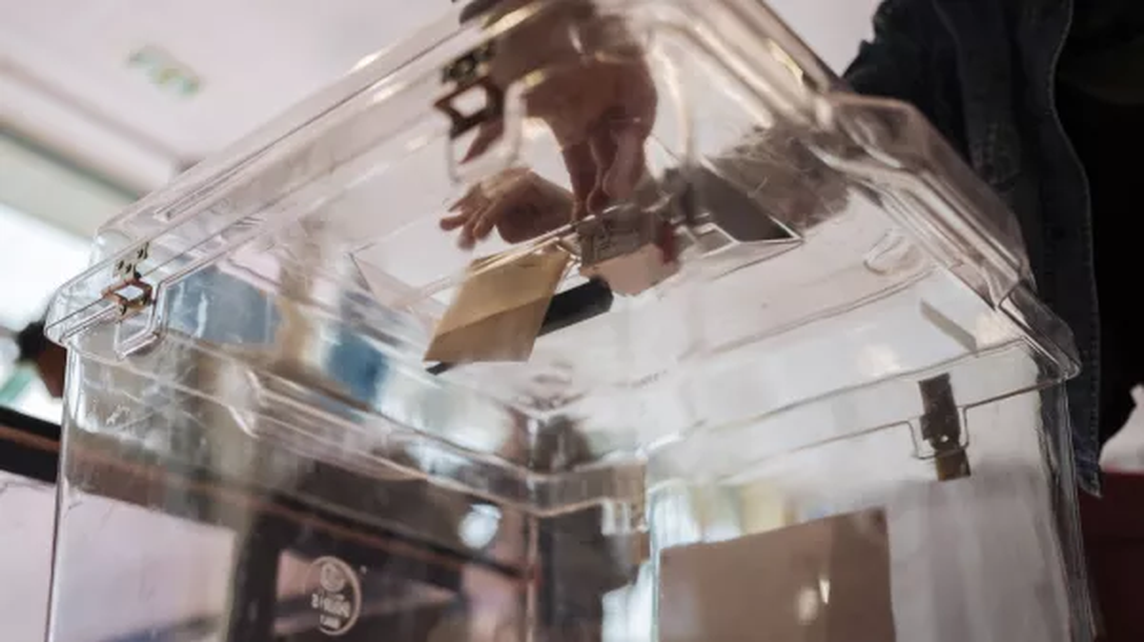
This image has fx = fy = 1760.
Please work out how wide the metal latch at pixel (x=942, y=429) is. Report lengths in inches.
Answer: 0.9 in
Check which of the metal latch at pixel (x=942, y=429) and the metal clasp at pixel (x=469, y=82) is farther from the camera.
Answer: The metal latch
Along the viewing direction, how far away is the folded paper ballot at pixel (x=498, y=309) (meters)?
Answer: 0.977 m
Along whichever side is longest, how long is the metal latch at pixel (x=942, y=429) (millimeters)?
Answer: 59 mm
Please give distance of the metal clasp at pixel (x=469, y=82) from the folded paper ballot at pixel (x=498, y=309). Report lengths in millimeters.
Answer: 164 mm
